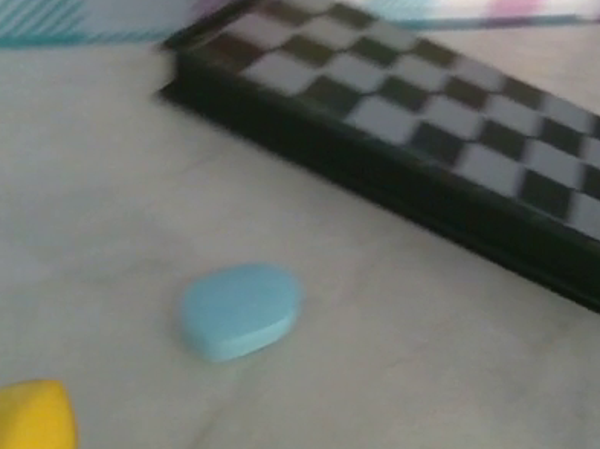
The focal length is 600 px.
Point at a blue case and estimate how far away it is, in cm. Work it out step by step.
Pixel: (240, 310)
Edge pixels: (182, 329), (299, 290)
Size in the image = √((299 - 182)² + (329 - 290)²) = 123 px
Actual size ≈ 6.0 cm
Distance from the camera = focal length × actual size / size in the image = 600 × 6.0 / 123 = 29.3 cm
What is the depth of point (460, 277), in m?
0.379
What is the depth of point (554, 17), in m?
0.785
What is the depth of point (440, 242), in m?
0.399
